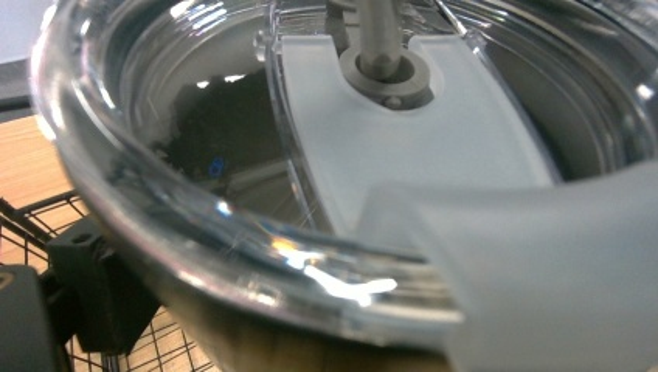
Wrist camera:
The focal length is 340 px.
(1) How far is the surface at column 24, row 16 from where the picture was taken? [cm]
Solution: 125.0 centimeters
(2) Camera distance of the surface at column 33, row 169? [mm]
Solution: 240 millimeters
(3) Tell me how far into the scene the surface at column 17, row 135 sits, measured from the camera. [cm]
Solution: 26.1 centimeters
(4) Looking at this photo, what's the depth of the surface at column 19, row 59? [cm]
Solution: 133.2 centimeters
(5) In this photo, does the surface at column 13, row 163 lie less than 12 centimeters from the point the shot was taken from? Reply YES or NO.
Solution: NO
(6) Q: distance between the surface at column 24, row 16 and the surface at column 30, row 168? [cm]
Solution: 150.0 centimeters
